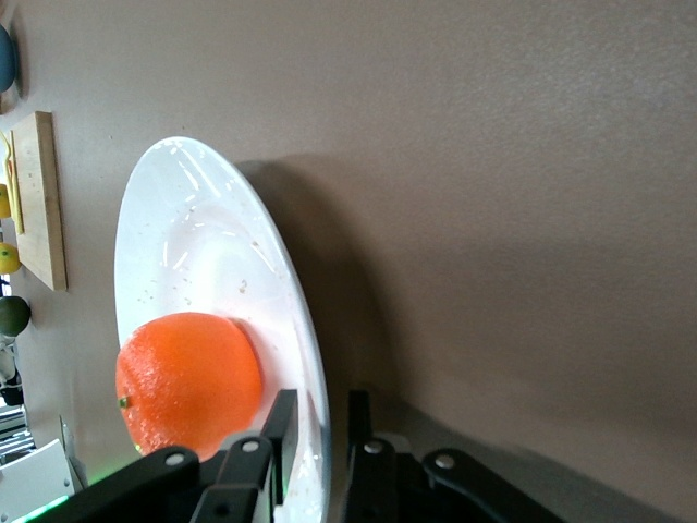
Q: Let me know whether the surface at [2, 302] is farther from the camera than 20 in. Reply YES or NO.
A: YES
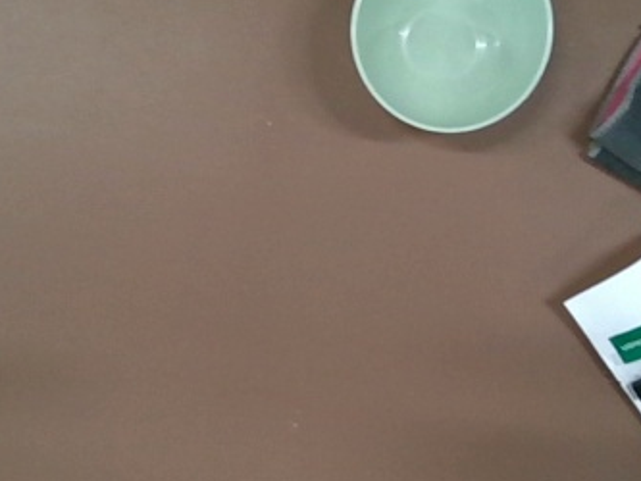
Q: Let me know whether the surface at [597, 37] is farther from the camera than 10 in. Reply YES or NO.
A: YES
